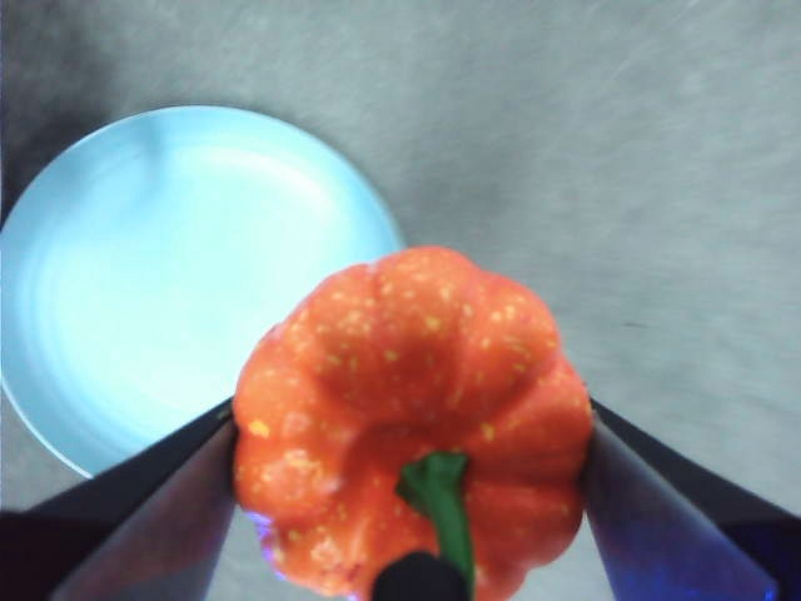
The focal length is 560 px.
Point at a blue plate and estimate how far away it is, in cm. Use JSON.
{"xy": [179, 231], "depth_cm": 30.5}
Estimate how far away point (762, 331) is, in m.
0.394
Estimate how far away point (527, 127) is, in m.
0.368
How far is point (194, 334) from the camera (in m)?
0.300
